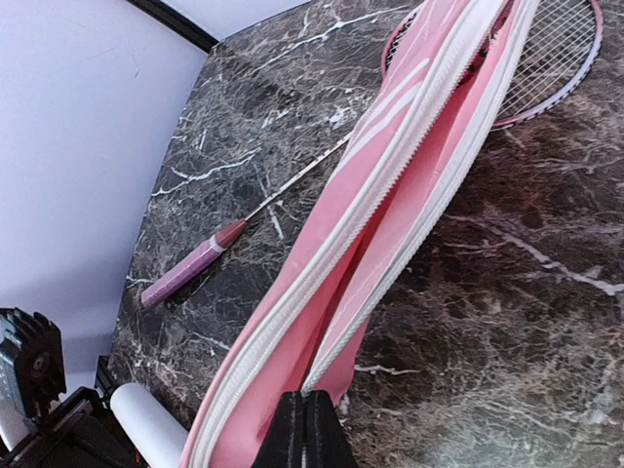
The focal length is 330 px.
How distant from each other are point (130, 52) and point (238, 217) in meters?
0.470

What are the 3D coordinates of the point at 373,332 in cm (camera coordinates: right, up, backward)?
(5.6, -7.8, -25.3)

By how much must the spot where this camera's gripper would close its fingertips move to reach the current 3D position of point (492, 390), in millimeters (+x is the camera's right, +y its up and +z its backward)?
(128, -54, -91)

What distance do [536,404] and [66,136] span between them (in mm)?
729

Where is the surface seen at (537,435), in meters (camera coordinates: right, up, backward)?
(0.154, -0.132, -0.154)

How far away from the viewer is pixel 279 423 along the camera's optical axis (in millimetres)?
73

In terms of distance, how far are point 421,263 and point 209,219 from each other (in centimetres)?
29.0

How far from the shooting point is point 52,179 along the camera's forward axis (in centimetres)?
47.8

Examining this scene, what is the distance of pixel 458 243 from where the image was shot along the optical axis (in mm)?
230

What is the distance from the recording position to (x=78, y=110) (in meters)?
0.495

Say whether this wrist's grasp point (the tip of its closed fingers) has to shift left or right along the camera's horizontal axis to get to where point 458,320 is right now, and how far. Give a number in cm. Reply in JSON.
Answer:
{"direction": "right", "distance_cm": 11.0}

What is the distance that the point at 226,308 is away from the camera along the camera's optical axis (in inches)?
14.42

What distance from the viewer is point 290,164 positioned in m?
0.366

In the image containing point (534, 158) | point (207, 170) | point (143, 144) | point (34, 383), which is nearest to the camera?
point (34, 383)

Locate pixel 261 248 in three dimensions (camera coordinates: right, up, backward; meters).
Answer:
(-0.044, -0.015, -0.357)

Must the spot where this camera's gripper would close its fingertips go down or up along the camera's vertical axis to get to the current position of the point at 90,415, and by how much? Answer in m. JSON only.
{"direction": "down", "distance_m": 0.057}

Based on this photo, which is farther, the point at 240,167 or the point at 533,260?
the point at 240,167

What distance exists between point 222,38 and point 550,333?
76.7 cm

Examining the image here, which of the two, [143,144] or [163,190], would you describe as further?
[143,144]

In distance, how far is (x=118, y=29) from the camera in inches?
20.30

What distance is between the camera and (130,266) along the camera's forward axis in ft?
1.854

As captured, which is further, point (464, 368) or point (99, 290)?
point (99, 290)

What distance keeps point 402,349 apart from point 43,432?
249mm

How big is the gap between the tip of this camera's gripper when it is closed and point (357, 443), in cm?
18.5

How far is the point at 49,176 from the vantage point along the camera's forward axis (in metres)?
0.473

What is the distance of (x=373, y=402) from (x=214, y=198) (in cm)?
32.4

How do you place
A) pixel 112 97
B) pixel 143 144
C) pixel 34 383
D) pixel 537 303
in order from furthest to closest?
pixel 143 144
pixel 112 97
pixel 537 303
pixel 34 383
